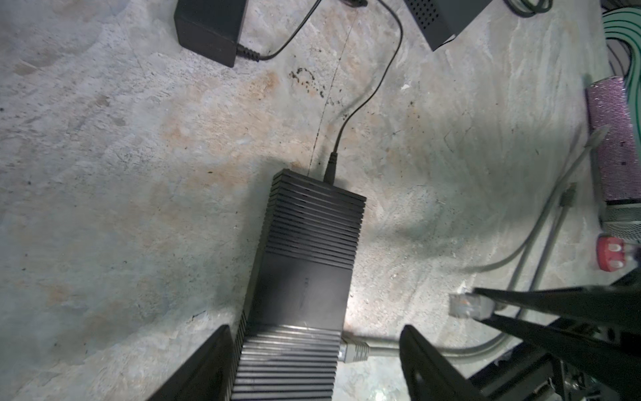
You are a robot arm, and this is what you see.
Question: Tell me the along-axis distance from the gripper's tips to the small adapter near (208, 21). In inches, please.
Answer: 4.1

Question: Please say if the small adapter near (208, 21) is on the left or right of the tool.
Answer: left

